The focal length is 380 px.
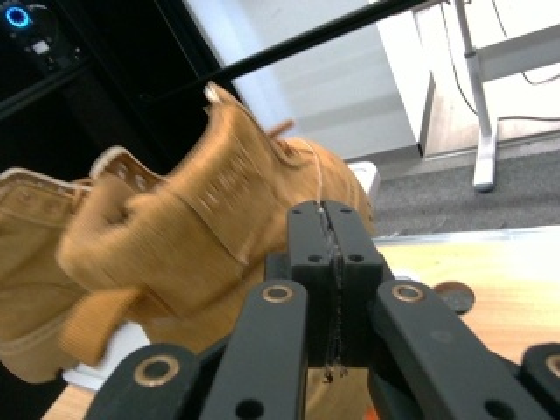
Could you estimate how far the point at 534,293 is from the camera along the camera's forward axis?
1.207 ft

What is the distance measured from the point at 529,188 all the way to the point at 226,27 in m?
1.318

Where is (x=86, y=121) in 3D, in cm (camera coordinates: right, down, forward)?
(-69.6, -31.9, 137.3)

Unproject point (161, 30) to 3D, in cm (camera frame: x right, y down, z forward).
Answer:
(-41.0, -62.4, 132.2)

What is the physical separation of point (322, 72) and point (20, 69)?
3.694 feet

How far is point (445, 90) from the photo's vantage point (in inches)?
81.85

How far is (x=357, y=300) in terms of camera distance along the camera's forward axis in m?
0.081

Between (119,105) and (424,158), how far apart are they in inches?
51.47

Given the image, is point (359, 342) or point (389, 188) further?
point (389, 188)

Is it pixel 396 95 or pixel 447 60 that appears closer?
pixel 396 95

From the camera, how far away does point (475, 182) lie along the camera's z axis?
139.8cm

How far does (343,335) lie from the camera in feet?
0.270

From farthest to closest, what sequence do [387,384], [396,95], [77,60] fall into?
[396,95] → [77,60] → [387,384]

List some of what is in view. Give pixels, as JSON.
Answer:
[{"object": "dark disc", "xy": [452, 296]}]

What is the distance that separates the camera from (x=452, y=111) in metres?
1.896

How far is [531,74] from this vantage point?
71.31 inches

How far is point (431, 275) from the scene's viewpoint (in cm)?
44.3

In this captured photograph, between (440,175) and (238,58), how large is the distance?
0.997 m
